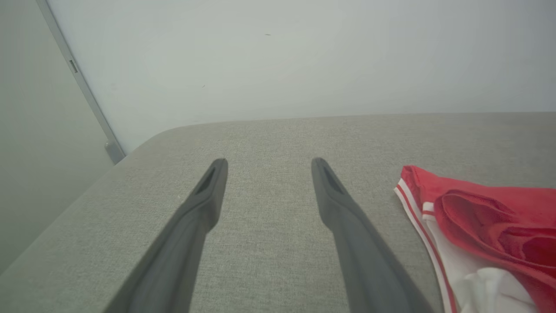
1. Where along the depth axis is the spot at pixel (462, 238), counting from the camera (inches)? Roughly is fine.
6 inches
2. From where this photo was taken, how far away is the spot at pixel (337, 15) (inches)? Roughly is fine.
20 inches
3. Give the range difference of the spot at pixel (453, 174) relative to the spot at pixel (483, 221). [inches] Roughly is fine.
4 inches
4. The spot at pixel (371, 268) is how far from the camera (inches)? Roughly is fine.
2 inches
